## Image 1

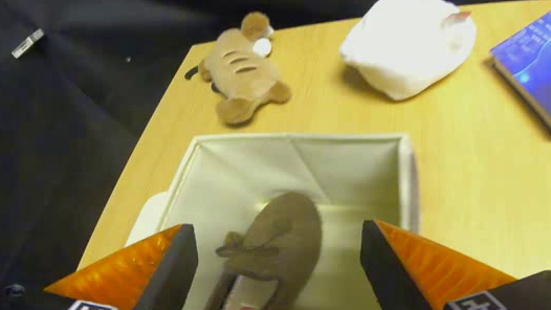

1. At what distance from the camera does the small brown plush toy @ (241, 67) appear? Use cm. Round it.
about 52cm
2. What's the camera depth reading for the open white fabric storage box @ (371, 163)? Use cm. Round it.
about 28cm
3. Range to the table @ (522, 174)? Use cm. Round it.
about 32cm
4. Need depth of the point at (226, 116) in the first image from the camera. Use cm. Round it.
about 50cm
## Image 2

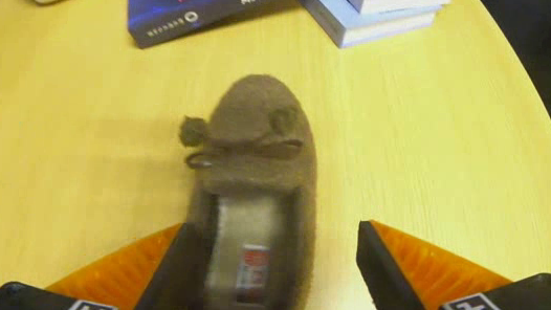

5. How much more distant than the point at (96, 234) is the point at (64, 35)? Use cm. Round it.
about 11cm
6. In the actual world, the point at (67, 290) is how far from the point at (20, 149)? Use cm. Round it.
about 28cm
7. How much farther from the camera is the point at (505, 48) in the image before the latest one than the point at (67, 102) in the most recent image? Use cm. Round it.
5cm
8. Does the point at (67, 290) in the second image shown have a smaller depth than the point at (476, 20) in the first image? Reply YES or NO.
YES
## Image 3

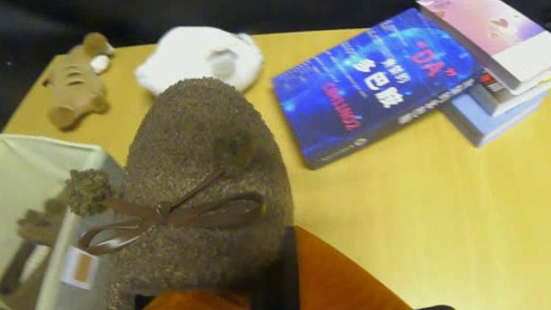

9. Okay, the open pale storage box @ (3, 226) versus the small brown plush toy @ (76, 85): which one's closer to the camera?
the open pale storage box
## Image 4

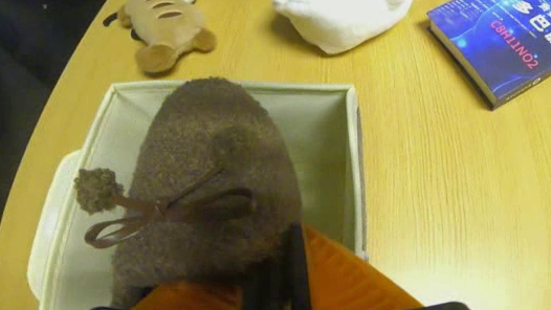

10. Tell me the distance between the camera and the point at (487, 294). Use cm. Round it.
about 28cm
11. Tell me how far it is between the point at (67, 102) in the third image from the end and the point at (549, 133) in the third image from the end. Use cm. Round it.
about 55cm
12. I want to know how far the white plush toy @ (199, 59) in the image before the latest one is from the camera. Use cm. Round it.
about 45cm
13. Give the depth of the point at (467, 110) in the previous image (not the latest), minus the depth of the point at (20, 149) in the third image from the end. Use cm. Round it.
13cm
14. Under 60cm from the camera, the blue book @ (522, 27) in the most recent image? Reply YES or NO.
YES
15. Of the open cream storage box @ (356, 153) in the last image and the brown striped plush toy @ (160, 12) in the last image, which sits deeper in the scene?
the brown striped plush toy
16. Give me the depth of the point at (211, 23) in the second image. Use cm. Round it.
about 38cm
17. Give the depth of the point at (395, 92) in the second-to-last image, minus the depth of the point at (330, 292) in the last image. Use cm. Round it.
30cm
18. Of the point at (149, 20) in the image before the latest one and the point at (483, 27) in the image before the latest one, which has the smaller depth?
the point at (483, 27) in the image before the latest one
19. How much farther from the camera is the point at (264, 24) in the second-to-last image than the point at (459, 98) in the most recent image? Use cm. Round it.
31cm
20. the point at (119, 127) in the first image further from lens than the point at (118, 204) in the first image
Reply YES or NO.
YES
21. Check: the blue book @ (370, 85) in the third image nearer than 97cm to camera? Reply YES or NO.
YES
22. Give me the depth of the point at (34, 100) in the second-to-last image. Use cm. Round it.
about 64cm
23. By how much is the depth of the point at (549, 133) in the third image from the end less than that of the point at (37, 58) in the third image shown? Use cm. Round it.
46cm
